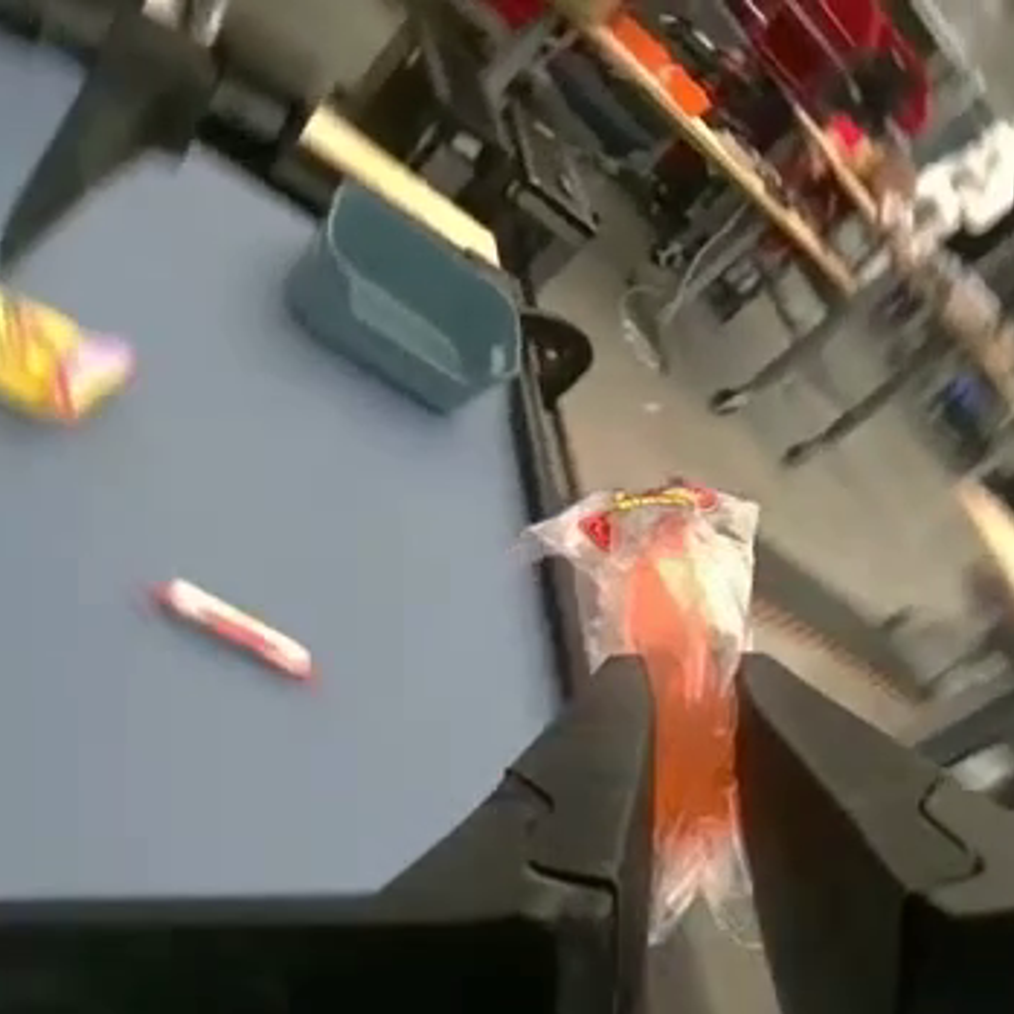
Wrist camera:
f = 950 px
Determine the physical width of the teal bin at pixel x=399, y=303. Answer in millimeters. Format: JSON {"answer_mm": 159}
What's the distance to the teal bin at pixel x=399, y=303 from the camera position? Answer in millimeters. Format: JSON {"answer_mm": 678}
